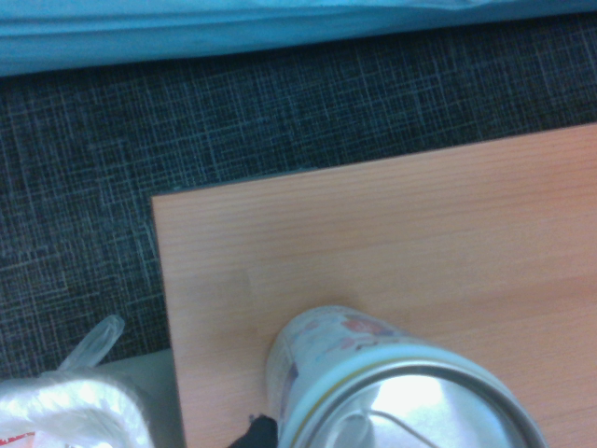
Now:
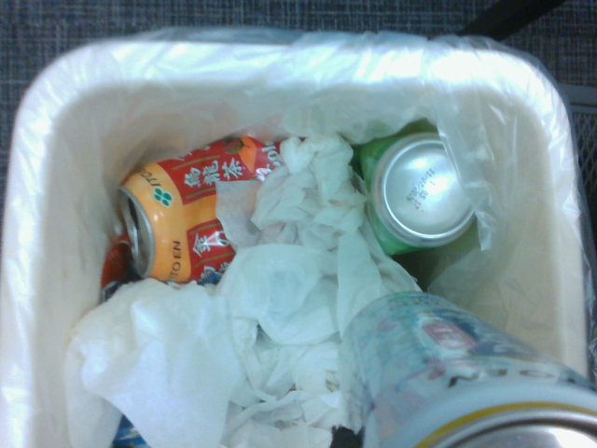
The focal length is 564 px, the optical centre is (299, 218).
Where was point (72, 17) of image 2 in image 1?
out of view
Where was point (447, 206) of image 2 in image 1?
out of view
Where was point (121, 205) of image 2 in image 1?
out of view
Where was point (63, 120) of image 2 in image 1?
out of view
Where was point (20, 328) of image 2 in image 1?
out of view
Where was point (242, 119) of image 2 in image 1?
out of view
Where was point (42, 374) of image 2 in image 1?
out of view
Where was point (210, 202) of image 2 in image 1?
out of view
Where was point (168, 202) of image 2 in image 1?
out of view
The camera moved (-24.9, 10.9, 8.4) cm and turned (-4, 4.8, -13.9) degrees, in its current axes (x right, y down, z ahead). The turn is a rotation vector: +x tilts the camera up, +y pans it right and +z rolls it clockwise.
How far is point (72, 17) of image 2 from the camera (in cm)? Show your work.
In image 1: out of view, so can't triangulate
Depth ≈ 58.9 cm
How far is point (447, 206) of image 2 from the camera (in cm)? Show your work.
In image 1: out of view, so can't triangulate
Depth ≈ 27.3 cm
